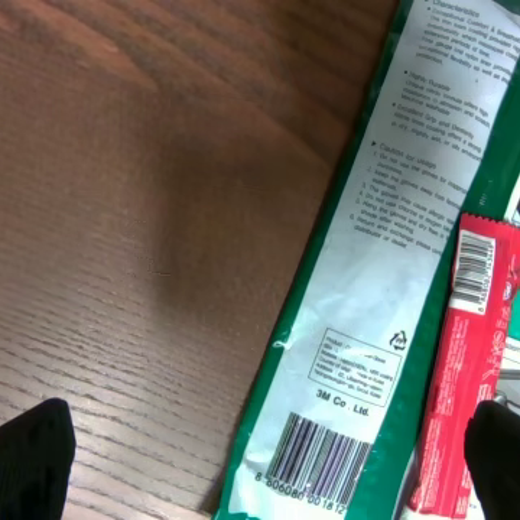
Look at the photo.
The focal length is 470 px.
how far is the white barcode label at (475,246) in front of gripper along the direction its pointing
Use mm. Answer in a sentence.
The along-axis distance from the fingertips to the white barcode label at (475,246) works out to 107 millimeters.
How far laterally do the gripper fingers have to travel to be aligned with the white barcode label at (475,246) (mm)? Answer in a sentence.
To line the gripper up with the white barcode label at (475,246), it needs to move 87 millimeters to the right.
